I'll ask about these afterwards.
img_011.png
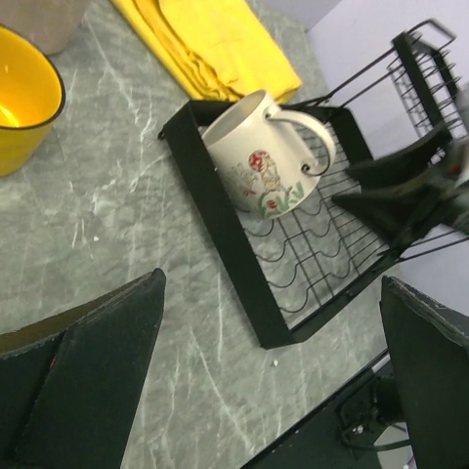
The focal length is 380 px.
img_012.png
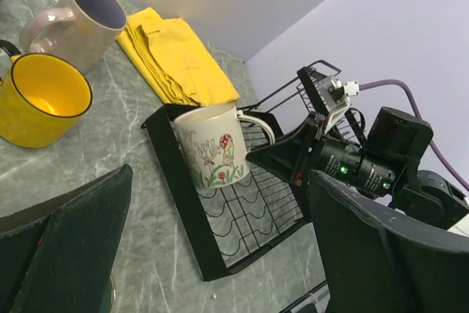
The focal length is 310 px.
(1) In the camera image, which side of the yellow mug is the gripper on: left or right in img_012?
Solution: right
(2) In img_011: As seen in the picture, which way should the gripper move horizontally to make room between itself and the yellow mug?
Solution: right
